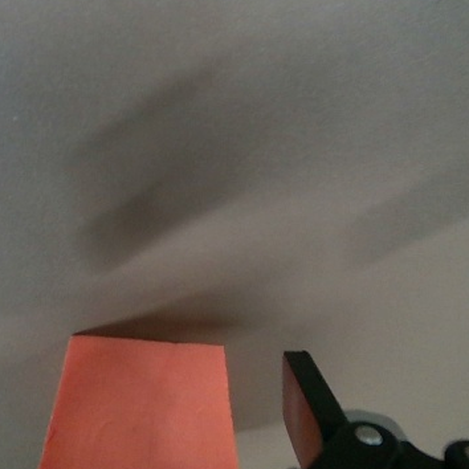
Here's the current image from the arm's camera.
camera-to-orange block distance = 7 inches.
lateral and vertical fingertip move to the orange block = Right by 0 inches / down by 1 inch.
